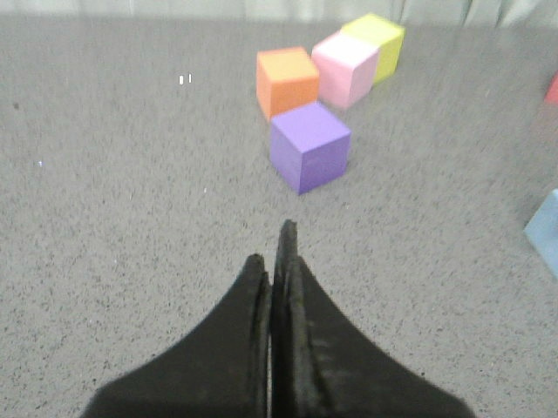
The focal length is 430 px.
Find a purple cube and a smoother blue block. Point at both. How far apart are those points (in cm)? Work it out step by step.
Purple cube: at (310, 139), depth ≈ 41.2 cm
Smoother blue block: at (541, 230), depth ≈ 39.5 cm
Offset in the image plane ≈ 22.7 cm
Depth offset = 41.2 − 39.5 = 1.7 cm
Straight-line distance = √(offset in the image plane² + depth offset²) = √(22.7² + 1.7²) = 22.8 cm
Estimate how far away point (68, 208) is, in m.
0.422
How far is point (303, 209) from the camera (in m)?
0.430
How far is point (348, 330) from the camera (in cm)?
8.1
